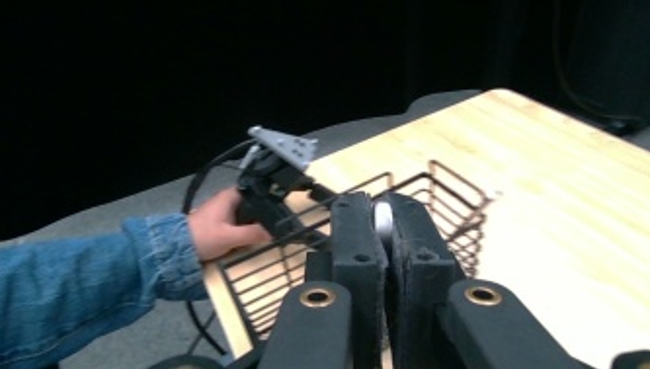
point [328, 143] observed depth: 1.54 metres.
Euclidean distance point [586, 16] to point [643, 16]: 0.17 metres.
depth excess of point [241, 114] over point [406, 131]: 0.58 metres.
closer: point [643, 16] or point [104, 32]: Point [104, 32].
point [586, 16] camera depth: 1.50 metres.
